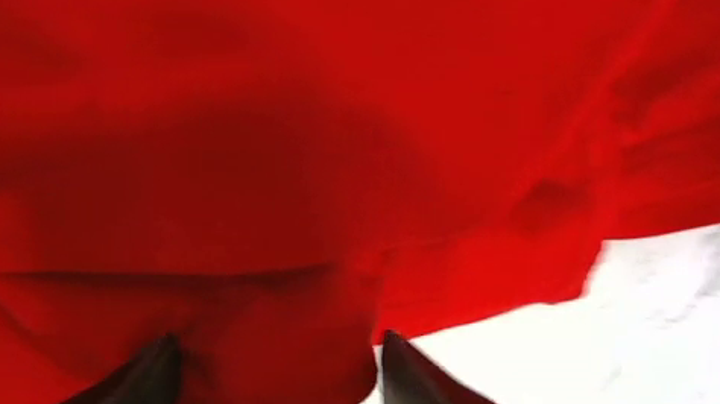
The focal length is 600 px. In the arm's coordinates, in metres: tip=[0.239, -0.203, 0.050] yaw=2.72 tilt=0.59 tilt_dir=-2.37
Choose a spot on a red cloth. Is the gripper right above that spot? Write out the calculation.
Red cloth: pixel (269, 137)
Where the gripper would land: (276, 351)
Error right in the image ≈ 0.003 m
Error up in the image ≈ 0.050 m
Image right, in the arm's axes = (cos(yaw), sin(yaw)) = (cos(2.72), sin(2.72)) = (-0.912, 0.409)
Image up, in the arm's axes = (-sin(yaw), cos(yaw)) = (-0.409, -0.912)
Move = error right * image right + error up * image up = 0.003 * (-0.912, 0.409) + 0.050 * (-0.409, -0.912) = (-0.023, -0.044) m
Target = tip + move = (0.239, -0.203) + (-0.023, -0.044) = (0.216, -0.247) m
Length of the move = sqrt((-0.023)^2 + (-0.044)^2) = 0.050 m
Lined up (within 0.02 m)? 0.050 >= 0.02, so no
